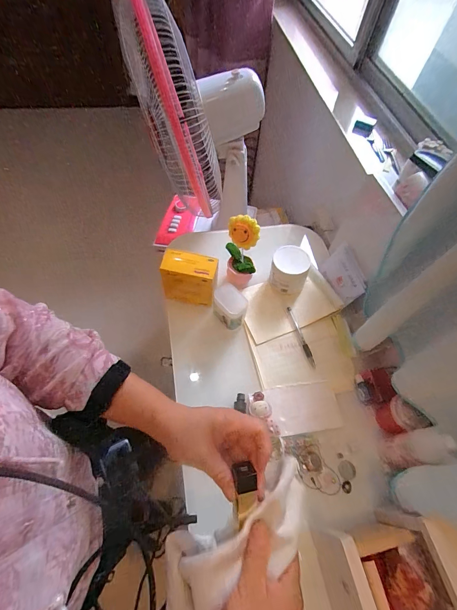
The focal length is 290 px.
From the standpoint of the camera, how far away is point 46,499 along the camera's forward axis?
267 mm

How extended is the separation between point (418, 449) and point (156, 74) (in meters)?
0.687

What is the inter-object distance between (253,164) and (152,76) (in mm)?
952

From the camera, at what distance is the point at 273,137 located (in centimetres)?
120.6

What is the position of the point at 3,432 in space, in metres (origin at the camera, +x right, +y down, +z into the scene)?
(-0.175, 0.099, 0.228)

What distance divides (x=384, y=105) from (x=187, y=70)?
76.7 centimetres

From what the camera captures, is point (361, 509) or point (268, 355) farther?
point (268, 355)

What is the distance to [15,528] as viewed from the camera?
8.93 inches

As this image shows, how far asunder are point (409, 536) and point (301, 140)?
129.8cm

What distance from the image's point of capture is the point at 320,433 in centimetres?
50.3

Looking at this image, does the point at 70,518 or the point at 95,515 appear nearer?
the point at 70,518

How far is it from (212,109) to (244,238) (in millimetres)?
330

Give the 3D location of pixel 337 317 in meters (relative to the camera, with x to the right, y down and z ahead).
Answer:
(0.226, 0.026, 0.605)

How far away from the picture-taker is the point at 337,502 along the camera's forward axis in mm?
450

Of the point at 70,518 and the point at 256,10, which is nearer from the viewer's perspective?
the point at 70,518

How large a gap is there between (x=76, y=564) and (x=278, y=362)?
1.301 ft

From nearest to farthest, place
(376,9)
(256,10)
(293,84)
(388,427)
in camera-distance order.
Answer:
(388,427), (376,9), (293,84), (256,10)

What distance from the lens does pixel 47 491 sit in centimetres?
27.1

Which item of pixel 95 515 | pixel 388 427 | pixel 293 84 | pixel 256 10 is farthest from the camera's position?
pixel 256 10

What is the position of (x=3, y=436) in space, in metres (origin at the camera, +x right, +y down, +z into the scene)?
(-0.174, 0.102, 0.226)

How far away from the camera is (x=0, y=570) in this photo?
0.207 meters

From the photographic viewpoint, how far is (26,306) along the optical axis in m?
0.314

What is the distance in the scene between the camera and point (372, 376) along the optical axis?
0.531 m
